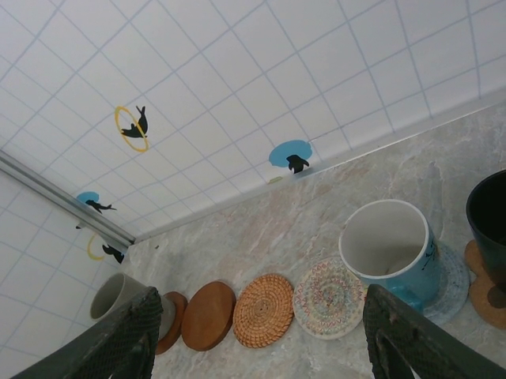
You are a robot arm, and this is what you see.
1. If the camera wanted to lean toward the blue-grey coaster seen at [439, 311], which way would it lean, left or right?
Right.
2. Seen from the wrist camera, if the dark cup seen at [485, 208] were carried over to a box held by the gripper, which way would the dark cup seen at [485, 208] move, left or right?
Left.
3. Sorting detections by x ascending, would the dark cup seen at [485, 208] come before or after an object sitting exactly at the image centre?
After.
